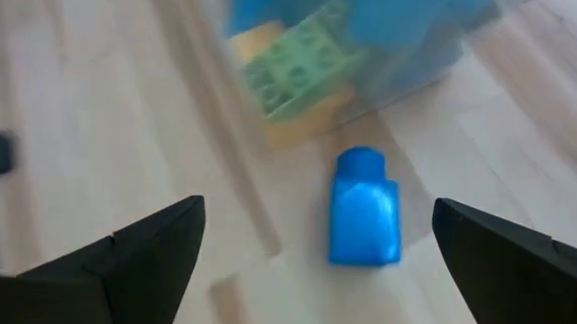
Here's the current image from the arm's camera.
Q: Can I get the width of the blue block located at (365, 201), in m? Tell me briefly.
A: Around 0.033 meters across.
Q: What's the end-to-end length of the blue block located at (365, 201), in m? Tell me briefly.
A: About 0.059 meters.
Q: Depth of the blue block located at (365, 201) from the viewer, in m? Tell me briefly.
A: Somewhere near 0.156 meters.
